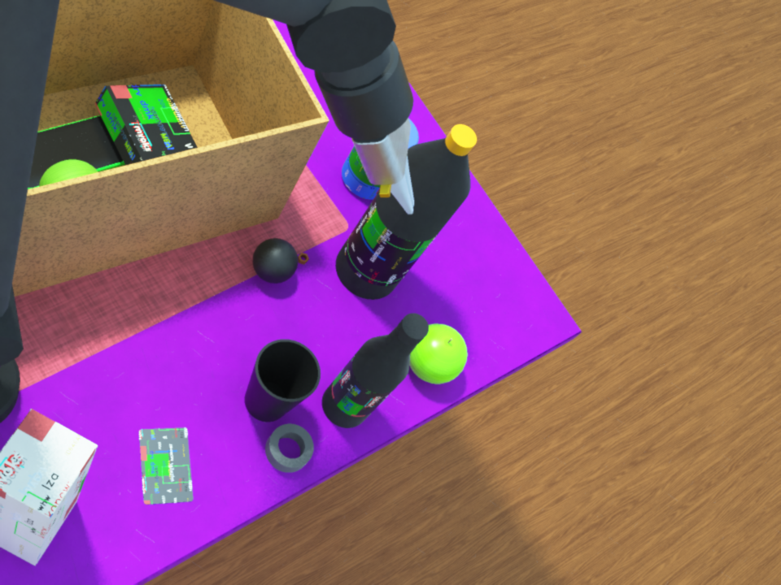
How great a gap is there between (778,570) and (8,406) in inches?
70.47

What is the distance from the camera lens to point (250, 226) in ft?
4.367

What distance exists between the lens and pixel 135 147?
1253 millimetres

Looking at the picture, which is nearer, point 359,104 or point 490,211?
point 359,104

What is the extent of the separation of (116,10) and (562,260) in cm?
144.6

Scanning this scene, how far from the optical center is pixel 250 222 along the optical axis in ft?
4.328

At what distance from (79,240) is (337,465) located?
39.3cm

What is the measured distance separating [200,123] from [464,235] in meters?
0.392

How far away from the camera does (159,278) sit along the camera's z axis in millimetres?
1252

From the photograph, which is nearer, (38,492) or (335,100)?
(335,100)

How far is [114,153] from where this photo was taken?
129.5 centimetres

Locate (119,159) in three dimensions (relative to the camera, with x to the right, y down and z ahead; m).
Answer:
(-0.339, -0.166, 1.293)

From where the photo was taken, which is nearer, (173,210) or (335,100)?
(335,100)

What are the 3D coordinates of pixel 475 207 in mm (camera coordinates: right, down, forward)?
(122, -122, 1481)

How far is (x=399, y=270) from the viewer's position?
50.50 inches

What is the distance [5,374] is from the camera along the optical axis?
1.098m

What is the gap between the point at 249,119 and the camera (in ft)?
4.331
